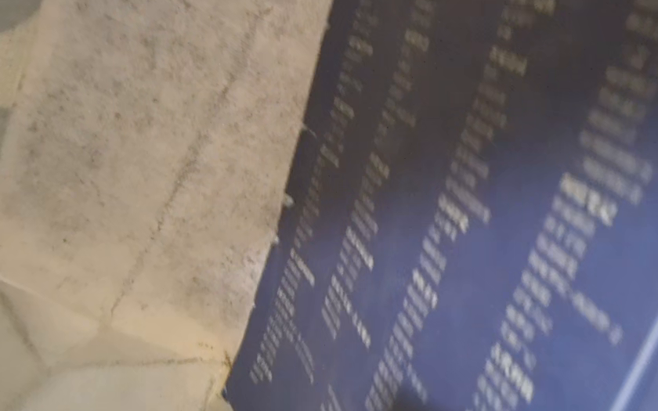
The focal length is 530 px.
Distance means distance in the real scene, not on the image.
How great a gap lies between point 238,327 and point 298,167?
0.176 ft

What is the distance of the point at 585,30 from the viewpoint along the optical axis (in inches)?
2.90

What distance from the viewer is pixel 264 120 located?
0.155m

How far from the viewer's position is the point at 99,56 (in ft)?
0.527

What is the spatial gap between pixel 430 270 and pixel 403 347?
0.052 ft

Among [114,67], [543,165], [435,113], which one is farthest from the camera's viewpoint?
[114,67]

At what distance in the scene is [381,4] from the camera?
0.396ft

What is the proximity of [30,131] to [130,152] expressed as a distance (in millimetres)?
28

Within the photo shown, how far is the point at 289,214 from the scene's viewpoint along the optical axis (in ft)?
0.509

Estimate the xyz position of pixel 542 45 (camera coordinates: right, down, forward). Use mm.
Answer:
(36, -25, 81)

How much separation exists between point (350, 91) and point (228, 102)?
4.1cm

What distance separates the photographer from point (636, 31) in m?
0.066

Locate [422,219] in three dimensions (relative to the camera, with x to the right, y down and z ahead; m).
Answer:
(0.019, 0.003, 0.105)

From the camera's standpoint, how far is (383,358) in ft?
0.370

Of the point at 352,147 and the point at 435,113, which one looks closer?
the point at 435,113

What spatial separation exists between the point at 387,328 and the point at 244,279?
68 millimetres

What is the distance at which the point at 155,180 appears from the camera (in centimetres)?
16.9

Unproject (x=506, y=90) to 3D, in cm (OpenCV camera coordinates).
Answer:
(3.1, -1.9, 8.8)

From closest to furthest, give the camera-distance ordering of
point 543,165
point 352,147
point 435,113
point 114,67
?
point 543,165 < point 435,113 < point 352,147 < point 114,67

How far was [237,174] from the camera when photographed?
0.532 ft

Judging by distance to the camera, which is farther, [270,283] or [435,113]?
[270,283]

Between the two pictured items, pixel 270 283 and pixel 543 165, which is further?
pixel 270 283
